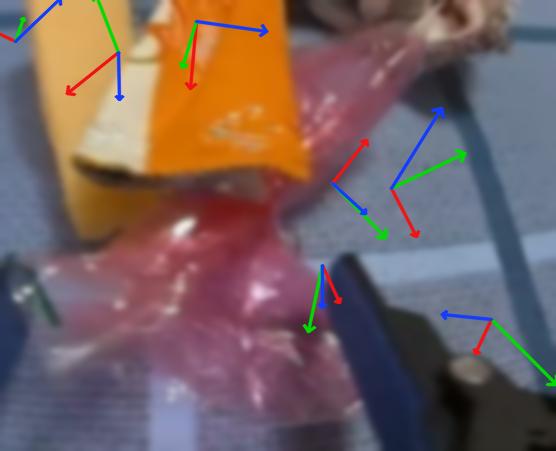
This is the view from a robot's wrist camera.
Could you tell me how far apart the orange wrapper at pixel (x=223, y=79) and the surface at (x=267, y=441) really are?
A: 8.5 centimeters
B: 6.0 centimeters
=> A: 8.5 centimeters
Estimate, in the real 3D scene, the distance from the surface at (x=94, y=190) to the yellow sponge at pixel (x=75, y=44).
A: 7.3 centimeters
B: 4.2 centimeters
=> B: 4.2 centimeters
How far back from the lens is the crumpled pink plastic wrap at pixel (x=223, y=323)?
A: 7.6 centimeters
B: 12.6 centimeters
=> B: 12.6 centimeters
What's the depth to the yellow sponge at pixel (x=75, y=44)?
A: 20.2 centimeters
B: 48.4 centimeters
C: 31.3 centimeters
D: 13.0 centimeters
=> D: 13.0 centimeters
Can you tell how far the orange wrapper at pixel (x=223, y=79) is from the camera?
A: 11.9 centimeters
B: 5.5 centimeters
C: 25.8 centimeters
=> A: 11.9 centimeters
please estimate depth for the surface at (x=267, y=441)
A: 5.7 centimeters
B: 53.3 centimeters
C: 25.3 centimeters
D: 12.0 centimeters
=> D: 12.0 centimeters
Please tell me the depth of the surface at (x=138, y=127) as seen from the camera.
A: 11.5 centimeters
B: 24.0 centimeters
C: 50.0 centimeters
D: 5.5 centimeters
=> A: 11.5 centimeters
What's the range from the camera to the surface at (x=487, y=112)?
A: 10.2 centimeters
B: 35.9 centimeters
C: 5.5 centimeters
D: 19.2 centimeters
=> D: 19.2 centimeters
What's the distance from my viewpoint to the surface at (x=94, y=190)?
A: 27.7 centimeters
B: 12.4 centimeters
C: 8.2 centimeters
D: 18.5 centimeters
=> B: 12.4 centimeters
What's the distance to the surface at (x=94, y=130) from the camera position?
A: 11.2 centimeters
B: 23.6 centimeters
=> A: 11.2 centimeters
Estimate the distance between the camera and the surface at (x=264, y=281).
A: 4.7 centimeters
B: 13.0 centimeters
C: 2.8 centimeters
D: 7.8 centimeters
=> B: 13.0 centimeters
